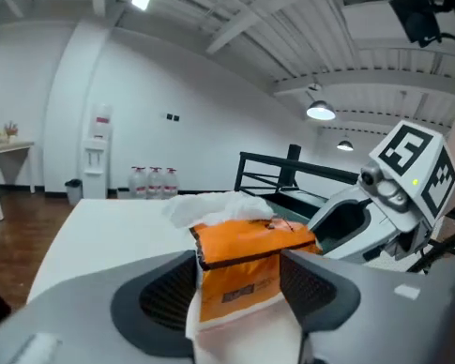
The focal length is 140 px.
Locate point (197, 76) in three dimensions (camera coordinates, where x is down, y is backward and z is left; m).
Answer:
(-1.910, -2.211, 0.576)

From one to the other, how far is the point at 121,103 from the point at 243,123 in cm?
229.1

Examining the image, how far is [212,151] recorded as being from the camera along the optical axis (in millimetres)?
2711

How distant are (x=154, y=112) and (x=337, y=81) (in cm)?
333.5

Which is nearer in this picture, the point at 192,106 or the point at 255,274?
the point at 255,274

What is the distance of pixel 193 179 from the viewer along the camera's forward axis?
2.625 metres

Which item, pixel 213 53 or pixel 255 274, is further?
pixel 213 53

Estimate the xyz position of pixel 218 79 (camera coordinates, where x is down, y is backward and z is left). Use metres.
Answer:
(-1.988, -2.422, 0.215)

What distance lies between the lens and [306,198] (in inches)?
15.86

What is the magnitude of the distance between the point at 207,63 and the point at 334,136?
4554 mm

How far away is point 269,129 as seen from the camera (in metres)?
3.335

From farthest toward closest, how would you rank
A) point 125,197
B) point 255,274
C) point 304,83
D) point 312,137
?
point 312,137 > point 304,83 > point 125,197 > point 255,274

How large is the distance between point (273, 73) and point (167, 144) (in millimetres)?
2801

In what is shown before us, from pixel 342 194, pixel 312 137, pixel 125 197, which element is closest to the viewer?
pixel 342 194

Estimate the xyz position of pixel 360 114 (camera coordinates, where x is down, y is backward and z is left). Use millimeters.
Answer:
(-1846, -2667, -3566)

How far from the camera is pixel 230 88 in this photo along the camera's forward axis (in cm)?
259.3

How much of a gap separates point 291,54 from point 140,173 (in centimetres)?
329.9

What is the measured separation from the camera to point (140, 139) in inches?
78.45

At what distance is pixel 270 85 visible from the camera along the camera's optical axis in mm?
3024

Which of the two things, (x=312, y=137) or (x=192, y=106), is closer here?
(x=192, y=106)

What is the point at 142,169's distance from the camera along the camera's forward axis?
193.6 cm

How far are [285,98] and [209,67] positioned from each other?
7.223ft

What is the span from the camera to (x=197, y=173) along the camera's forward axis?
2.648 metres
